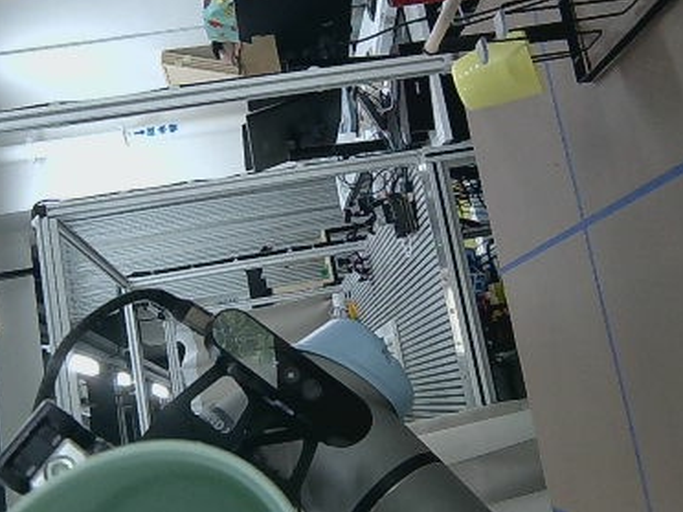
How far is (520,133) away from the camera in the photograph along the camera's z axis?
1.255 m

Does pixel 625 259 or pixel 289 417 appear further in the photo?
pixel 625 259

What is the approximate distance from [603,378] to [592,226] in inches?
7.94

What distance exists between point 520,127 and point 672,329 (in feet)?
1.510

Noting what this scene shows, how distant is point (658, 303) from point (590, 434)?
1.083 feet

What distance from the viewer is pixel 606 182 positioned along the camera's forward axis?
0.982 metres

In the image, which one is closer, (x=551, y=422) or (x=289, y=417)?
(x=289, y=417)

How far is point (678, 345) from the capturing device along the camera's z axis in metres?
0.881

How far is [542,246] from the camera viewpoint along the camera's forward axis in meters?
1.239

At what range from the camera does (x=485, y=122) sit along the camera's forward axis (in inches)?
55.57

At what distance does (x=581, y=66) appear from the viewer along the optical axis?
98.2 cm

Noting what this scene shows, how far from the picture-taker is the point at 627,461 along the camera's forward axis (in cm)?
106.5

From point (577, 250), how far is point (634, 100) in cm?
27.7

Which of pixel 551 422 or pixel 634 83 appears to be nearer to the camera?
pixel 634 83

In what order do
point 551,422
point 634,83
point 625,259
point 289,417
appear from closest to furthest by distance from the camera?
point 289,417, point 634,83, point 625,259, point 551,422

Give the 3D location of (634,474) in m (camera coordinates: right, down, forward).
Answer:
(0.361, 0.269, 1.045)

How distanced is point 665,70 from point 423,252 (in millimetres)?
1524

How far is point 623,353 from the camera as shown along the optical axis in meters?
1.019

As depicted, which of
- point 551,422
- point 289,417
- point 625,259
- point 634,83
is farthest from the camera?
point 551,422

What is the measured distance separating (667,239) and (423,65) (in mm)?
738

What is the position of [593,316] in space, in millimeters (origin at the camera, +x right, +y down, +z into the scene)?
(325, 78, 1092)

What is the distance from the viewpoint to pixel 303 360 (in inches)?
17.01

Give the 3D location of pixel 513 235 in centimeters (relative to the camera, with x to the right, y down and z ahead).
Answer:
(27.7, -3.3, 136.8)
